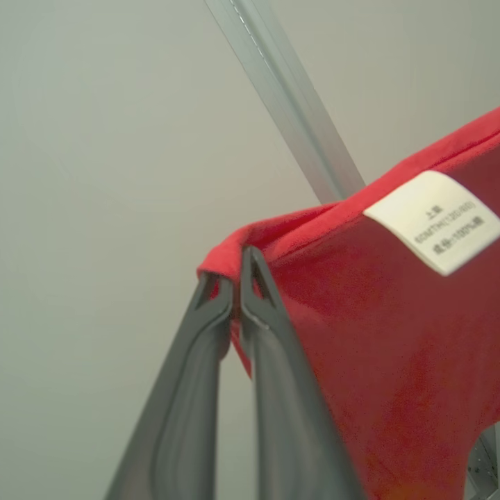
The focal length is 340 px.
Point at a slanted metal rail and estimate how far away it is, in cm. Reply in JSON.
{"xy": [291, 105], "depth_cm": 37.5}
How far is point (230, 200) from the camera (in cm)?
38.0
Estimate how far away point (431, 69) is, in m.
0.40
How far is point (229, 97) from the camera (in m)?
0.36
